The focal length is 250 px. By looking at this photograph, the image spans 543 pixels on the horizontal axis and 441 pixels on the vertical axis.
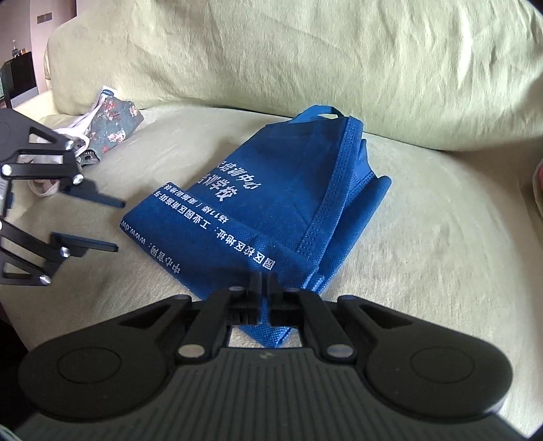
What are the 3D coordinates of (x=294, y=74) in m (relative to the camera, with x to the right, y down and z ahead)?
(0.052, -0.270, 0.418)

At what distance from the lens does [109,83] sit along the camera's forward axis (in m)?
0.601

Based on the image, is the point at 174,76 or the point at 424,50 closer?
the point at 424,50

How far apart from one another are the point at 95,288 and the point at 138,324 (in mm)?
156

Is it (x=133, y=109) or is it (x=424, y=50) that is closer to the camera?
(x=424, y=50)

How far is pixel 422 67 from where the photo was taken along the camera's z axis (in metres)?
0.306

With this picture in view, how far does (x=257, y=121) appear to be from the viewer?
0.458 m

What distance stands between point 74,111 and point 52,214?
2.675ft

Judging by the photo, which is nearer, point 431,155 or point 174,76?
point 431,155

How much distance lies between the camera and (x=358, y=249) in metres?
0.213

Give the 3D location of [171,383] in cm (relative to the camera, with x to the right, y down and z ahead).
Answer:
(-2.1, 3.7, 4.4)

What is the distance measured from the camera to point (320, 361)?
55 mm

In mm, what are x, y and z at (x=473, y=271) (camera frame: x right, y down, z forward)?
(205, 54, 182)

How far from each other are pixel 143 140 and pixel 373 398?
0.505 metres

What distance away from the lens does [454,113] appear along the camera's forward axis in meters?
0.326

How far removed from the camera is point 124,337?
57 millimetres

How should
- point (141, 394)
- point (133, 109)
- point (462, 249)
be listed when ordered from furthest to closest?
1. point (133, 109)
2. point (462, 249)
3. point (141, 394)

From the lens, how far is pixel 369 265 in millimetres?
200

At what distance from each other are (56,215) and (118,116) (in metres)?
0.290

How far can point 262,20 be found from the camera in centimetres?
36.6

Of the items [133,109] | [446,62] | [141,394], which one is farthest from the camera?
[133,109]

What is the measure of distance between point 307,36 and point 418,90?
0.216 metres

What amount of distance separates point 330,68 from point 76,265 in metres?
0.475
